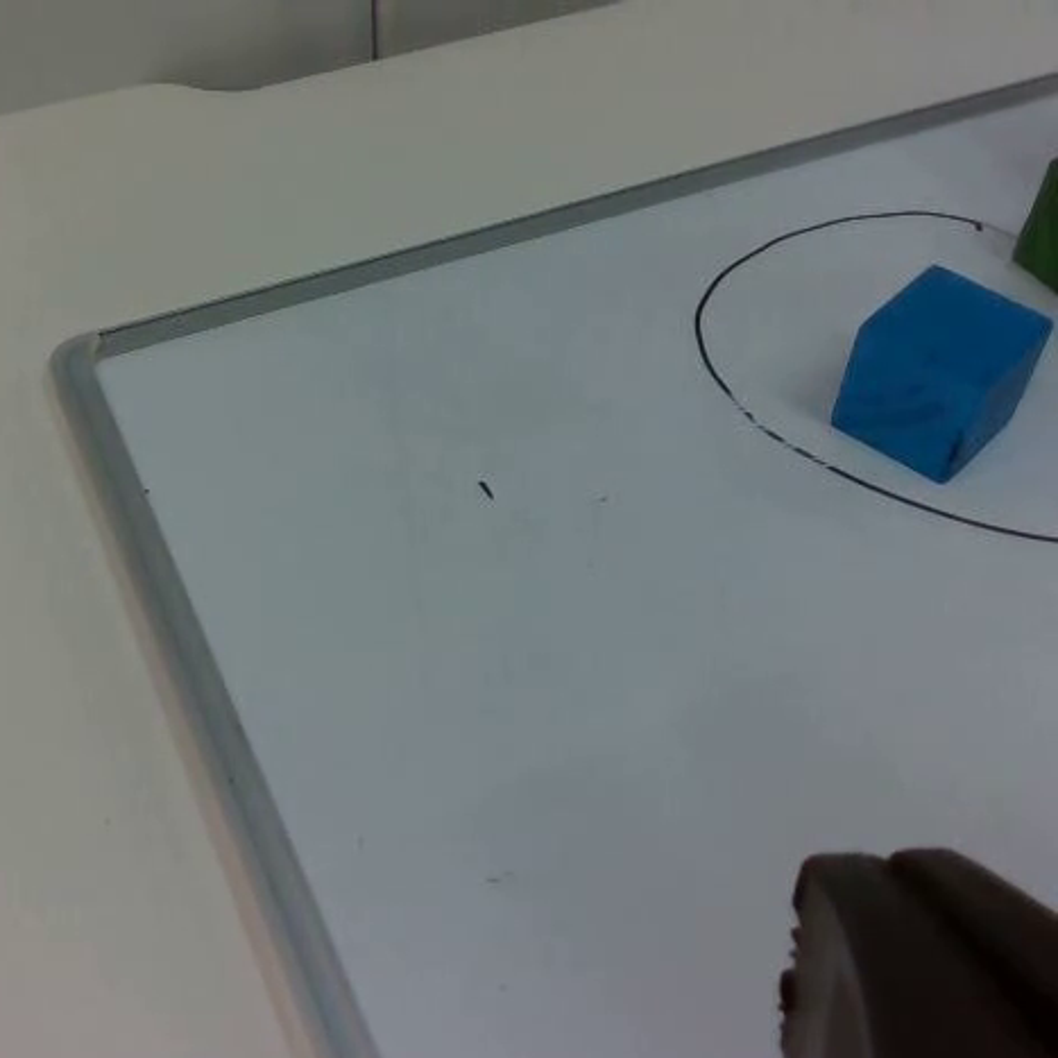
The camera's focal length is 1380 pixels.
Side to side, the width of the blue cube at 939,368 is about 6.5 cm.
